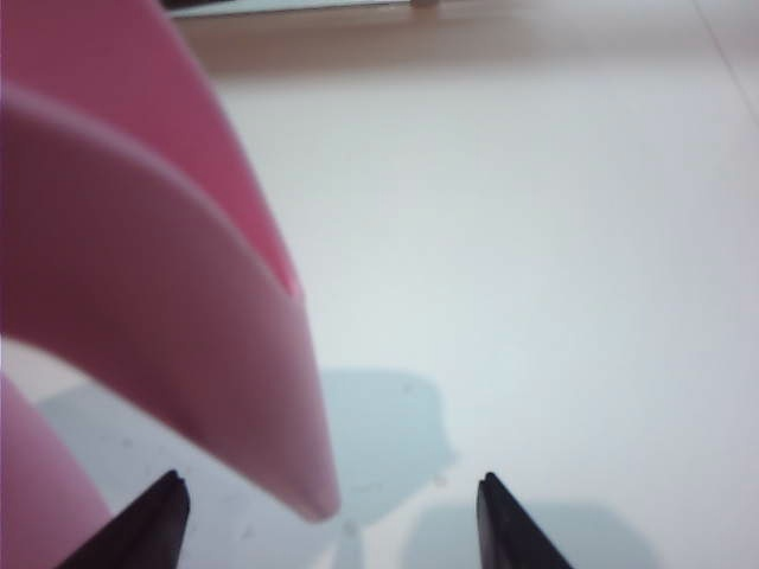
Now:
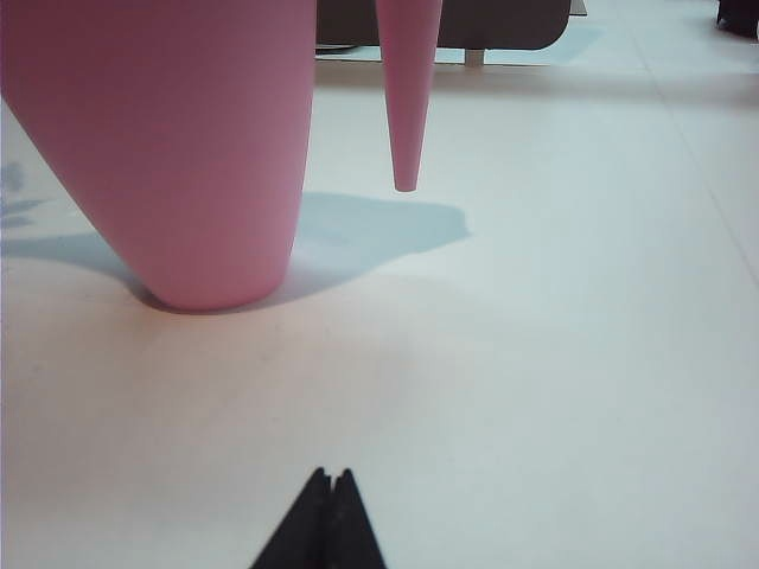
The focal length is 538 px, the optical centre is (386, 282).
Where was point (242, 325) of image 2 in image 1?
out of view
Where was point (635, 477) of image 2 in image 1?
out of view
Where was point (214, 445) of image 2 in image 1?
out of view
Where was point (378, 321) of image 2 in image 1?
out of view
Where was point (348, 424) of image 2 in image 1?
out of view
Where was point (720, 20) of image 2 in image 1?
out of view
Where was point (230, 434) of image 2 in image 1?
out of view
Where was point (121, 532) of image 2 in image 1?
out of view
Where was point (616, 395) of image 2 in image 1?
out of view
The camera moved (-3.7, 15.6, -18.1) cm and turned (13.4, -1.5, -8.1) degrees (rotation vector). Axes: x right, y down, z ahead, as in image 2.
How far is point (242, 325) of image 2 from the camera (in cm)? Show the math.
Same point in image 1: out of view, so can't triangulate
Depth by eye ~ 30.5 cm
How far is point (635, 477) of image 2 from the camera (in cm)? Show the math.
Same point in image 1: out of view, so can't triangulate
Depth by eye ~ 22.7 cm
